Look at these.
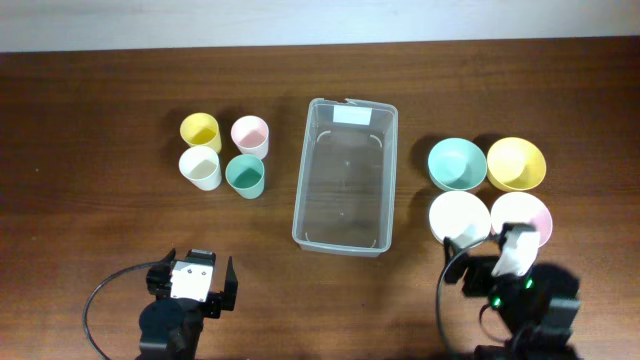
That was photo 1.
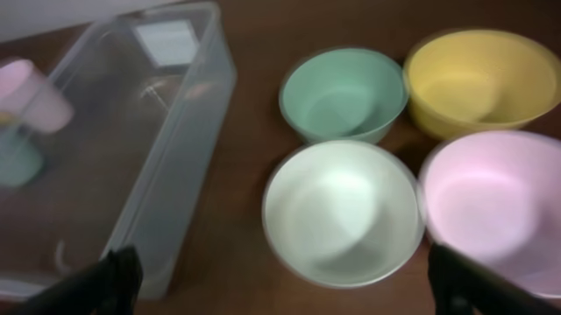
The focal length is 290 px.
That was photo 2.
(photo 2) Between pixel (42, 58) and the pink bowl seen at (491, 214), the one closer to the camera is the pink bowl seen at (491, 214).
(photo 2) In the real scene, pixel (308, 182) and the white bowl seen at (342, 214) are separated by 4 centimeters, point to point.
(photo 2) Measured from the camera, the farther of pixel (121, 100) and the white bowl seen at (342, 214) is pixel (121, 100).
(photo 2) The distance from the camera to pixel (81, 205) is 34 centimeters.
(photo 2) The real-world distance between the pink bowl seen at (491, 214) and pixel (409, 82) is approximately 13 centimeters.
